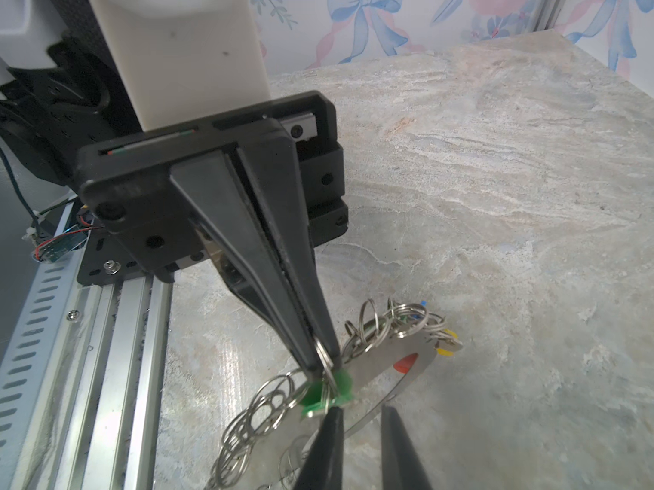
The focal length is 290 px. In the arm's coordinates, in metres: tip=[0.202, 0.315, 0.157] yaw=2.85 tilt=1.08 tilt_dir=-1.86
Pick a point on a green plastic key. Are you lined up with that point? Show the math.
Green plastic key: at (328, 393)
Spot straight below the gripper: (358, 452)
Offset right in the image ≈ -0.009 m
Offset up in the image ≈ 0.007 m
Image right, in the arm's axes = (cos(yaw), sin(yaw)) = (cos(2.85), sin(2.85)) = (-0.958, 0.287)
Image up, in the arm's axes = (-sin(yaw), cos(yaw)) = (-0.287, -0.958)
Move = offset right × image right + offset up × image up = -0.009 × (-0.958, 0.287) + 0.007 × (-0.287, -0.958) = (0.007, -0.009) m
Target = tip + move = (0.202, 0.315) + (0.007, -0.009) = (0.209, 0.306) m
Distance to move = √(0.007² + (-0.009)²) = 0.011 m
Lined up (within 0.02 m)? 0.011 < 0.02, so yes
